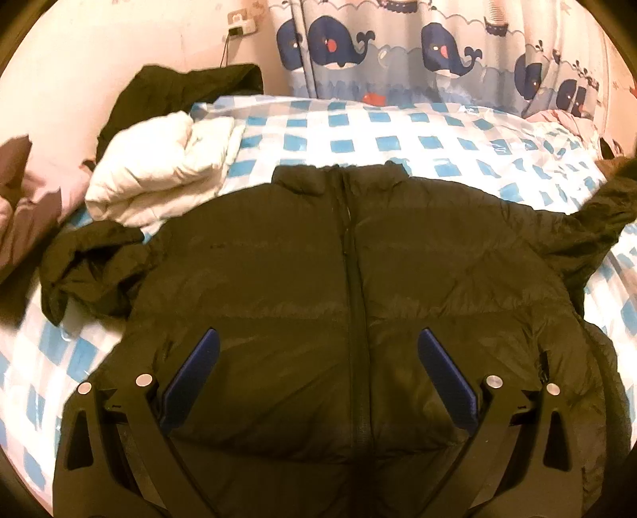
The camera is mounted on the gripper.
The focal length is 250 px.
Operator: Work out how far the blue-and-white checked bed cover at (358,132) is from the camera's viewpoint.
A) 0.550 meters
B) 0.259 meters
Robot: A
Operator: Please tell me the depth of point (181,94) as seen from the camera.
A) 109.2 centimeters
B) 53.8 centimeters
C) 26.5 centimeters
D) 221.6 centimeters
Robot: B
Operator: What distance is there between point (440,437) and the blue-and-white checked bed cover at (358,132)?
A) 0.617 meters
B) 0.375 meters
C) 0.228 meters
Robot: A
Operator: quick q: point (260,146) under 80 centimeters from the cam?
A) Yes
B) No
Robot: A
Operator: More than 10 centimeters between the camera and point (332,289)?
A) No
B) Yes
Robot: B
